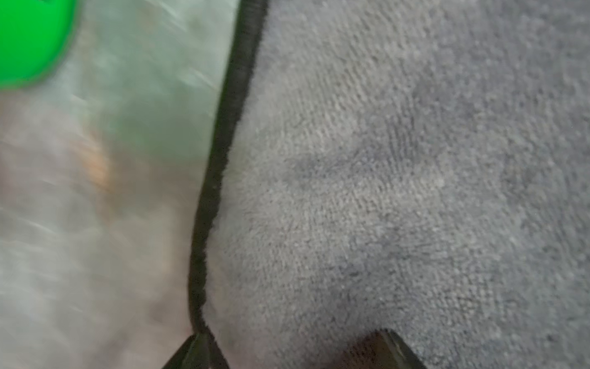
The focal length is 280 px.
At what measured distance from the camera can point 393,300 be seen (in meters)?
0.085

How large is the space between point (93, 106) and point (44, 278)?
7.9 cm

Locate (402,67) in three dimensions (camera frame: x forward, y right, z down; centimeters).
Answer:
(7.8, 3.0, -3.0)

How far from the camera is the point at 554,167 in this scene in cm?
7.3

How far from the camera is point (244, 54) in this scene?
88 mm

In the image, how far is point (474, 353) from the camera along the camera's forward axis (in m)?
0.080

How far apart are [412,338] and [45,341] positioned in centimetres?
16.2

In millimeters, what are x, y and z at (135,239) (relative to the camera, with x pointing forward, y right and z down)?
(110, -63, 21)

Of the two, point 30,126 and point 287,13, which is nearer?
point 287,13

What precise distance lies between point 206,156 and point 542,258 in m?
0.104

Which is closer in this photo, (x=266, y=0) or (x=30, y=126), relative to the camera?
(x=266, y=0)

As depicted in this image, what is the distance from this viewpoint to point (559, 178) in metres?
0.072

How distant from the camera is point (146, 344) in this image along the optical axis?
0.116m

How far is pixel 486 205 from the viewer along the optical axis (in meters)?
0.078

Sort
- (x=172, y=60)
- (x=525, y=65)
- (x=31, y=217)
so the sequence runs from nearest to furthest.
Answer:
(x=525, y=65)
(x=172, y=60)
(x=31, y=217)

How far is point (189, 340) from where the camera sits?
0.088 m

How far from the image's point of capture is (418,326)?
84 mm

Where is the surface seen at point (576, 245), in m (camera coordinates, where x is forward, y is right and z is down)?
(0.072, 0.073, 0.015)

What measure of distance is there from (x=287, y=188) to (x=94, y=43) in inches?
3.43

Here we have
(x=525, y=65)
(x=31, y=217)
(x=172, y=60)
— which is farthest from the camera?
(x=31, y=217)

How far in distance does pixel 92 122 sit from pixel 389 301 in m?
0.122

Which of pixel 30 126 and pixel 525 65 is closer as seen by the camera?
pixel 525 65
